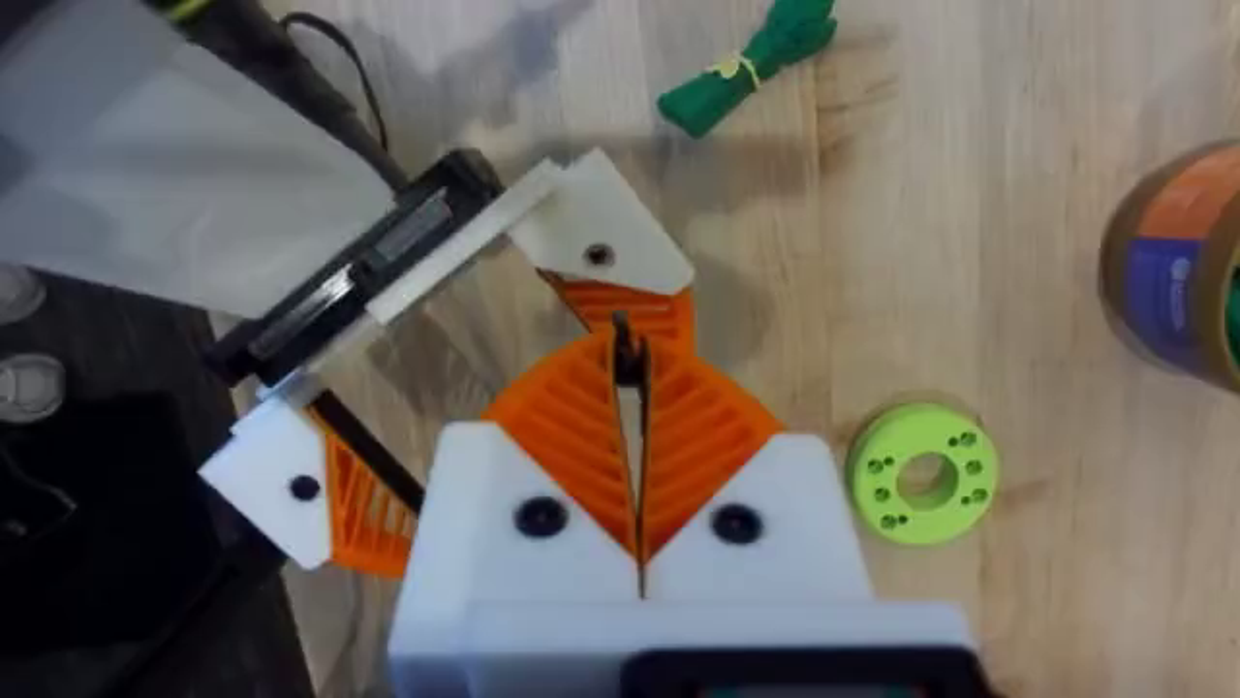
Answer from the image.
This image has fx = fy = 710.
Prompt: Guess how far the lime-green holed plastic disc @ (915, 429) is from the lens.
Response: 41.9 cm.

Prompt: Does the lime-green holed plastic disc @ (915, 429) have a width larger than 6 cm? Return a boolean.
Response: True

